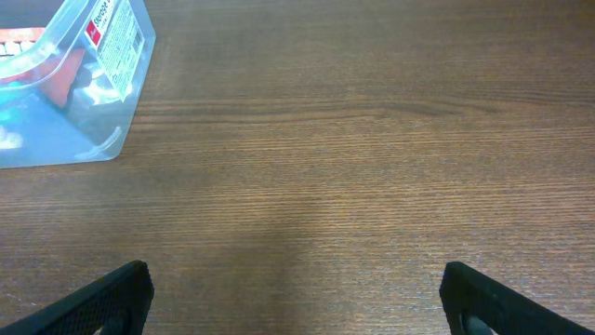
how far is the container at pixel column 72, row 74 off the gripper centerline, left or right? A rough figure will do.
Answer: 14 cm to the left
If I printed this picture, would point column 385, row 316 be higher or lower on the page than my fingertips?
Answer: lower
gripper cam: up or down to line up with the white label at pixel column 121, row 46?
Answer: up
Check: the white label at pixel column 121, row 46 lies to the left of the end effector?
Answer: yes
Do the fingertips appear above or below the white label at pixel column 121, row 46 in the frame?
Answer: below
